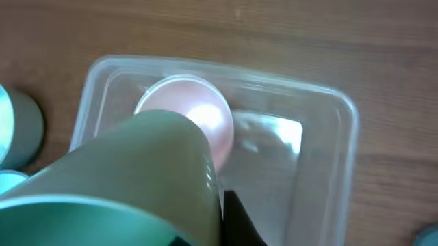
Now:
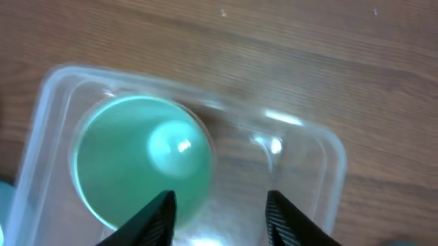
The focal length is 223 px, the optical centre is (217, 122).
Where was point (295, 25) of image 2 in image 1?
[305, 16]
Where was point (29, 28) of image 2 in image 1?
[72, 44]
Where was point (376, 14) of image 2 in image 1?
out of view
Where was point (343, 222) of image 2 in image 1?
[374, 205]
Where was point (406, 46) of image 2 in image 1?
[422, 23]
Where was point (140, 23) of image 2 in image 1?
[164, 30]
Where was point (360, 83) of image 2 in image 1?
[376, 63]
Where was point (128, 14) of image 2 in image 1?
[153, 24]
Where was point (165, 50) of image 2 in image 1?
[187, 51]
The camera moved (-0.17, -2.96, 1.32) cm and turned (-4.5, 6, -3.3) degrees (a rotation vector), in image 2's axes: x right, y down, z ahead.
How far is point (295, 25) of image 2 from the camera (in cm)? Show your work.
In image 1: (305, 16)
Lens distortion: small
Without the rotation = (305, 16) rotated by (4.5, -6, 3.3) degrees = (288, 3)
Parallax in y = 3 − 25 = -22 px
Pixels from centre = 3 − 122 = -119 px
Depth = (focal length × move down − pixels from centre × move ahead) / parallax = (223 × (-2.96) − (-119) × 1.32) / (-22) = (-660.08 − (-157.08)) / (-22) = -503 / (-22) = 22.9 cm
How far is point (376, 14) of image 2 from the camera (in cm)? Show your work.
In image 1: out of view, so can't triangulate
Estimated depth ≈ 21.9 cm
